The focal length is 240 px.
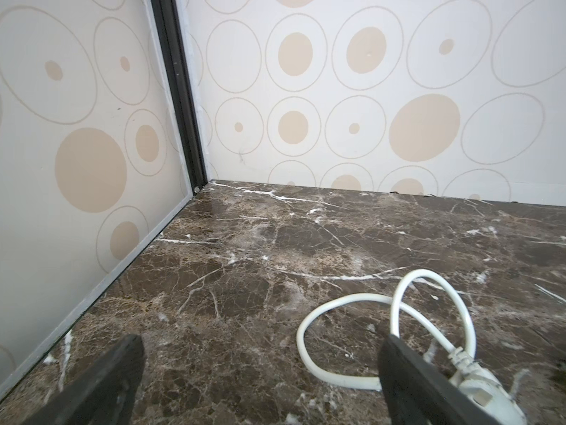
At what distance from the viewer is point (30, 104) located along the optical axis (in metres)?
0.219

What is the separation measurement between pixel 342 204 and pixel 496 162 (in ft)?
0.885

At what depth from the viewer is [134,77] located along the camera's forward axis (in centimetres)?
35.1

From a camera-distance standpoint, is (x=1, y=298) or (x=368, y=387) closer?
(x=368, y=387)

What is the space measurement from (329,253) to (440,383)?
0.245 metres

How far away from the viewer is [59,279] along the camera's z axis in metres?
0.262

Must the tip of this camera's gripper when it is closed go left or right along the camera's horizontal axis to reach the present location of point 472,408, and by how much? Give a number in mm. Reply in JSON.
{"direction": "right", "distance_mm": 58}

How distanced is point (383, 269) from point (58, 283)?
39.2cm

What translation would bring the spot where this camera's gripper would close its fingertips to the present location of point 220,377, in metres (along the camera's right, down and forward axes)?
(-0.043, 0.078, 0.099)

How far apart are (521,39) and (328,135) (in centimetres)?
27.6

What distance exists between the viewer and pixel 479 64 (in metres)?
0.381

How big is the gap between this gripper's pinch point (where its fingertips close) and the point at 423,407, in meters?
0.054

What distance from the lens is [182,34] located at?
410 millimetres

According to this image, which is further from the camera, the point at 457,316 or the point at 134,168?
the point at 134,168

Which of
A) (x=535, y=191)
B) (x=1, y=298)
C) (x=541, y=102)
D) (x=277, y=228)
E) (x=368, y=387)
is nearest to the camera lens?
(x=368, y=387)

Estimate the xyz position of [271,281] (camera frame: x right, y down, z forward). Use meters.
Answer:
(-0.014, 0.075, 0.277)

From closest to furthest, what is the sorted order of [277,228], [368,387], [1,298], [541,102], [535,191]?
[368,387]
[1,298]
[277,228]
[541,102]
[535,191]

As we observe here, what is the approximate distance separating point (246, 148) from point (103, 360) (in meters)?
0.458

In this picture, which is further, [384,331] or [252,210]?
[252,210]

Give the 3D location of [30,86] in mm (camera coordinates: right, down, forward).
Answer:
(-258, -121, 218)

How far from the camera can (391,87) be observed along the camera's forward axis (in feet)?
1.343

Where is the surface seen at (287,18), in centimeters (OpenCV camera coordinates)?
(0.5, -29.0, 38.2)

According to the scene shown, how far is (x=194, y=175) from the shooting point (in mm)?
515

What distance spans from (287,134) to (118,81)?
289mm

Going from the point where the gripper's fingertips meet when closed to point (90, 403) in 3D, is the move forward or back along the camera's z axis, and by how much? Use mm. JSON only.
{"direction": "back", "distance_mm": 34}

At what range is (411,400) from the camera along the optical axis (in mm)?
82

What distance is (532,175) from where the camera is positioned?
44.2cm
